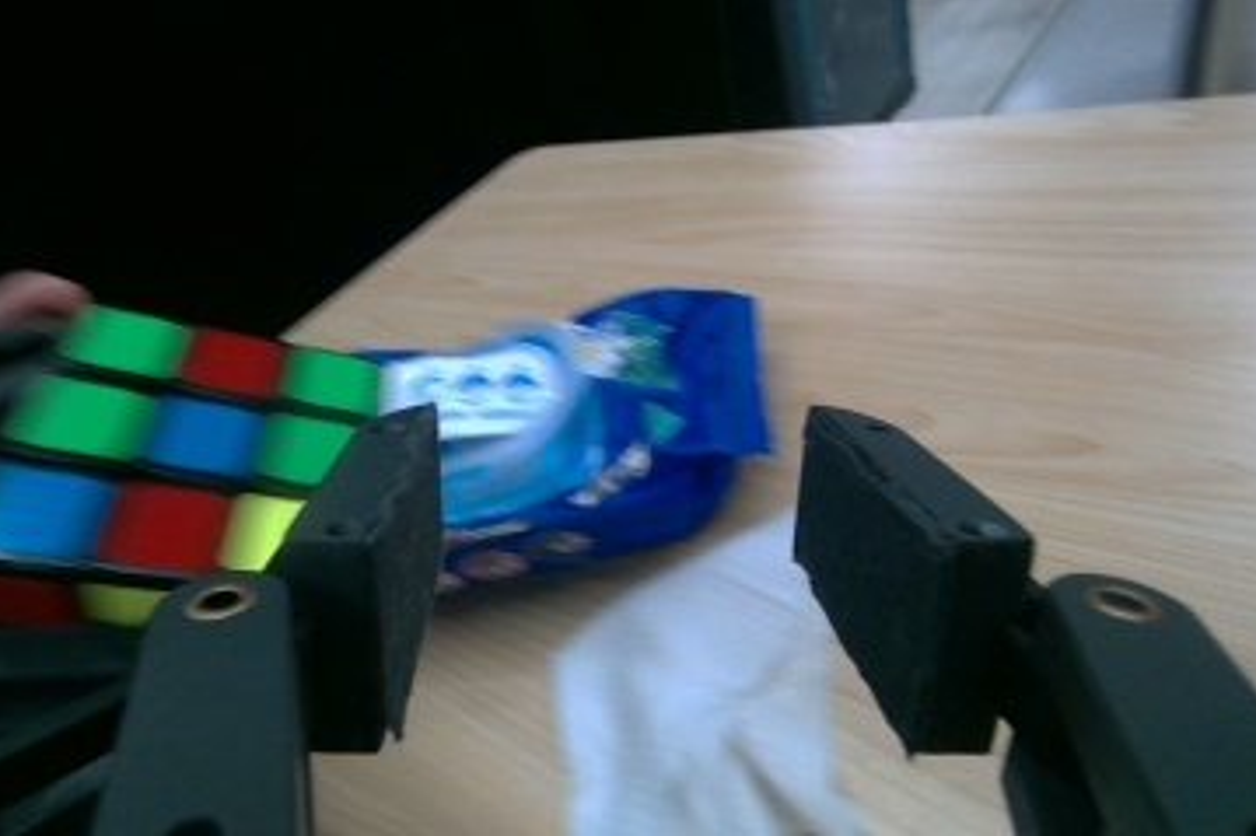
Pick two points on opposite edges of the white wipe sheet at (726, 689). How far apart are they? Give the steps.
True size ~ 8.1 cm
Opposite edges: (559, 720), (831, 671)
Size in the image = sqrt((831 - 559)**2 + (720 - 671)**2) = 276 px
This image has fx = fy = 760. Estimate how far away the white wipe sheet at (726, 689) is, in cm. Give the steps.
Distance from the camera = focal length * true size / size in the image = 760 * 8.1 / 276 = 22.3 cm
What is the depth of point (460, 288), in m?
0.488
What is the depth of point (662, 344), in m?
0.304
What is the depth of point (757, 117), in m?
1.417
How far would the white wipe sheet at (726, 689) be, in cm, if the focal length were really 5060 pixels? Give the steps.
Distance from the camera = focal length * true size / size in the image = 5060 * 8.1 / 276 = 148.5 cm
